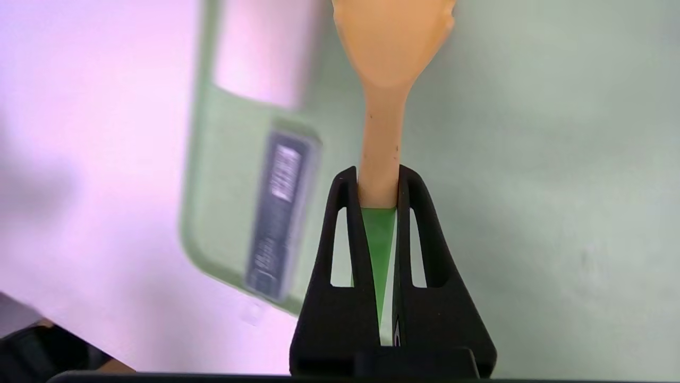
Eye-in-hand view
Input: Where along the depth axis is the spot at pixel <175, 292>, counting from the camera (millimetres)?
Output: 313 mm
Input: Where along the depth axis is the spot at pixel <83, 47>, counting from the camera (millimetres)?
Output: 297 mm
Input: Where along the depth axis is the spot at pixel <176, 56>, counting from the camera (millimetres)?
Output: 269 mm
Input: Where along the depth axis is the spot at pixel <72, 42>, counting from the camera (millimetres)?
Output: 299 mm
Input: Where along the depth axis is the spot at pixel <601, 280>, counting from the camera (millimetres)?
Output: 205 mm
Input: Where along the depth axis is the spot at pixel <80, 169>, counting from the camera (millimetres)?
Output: 325 mm
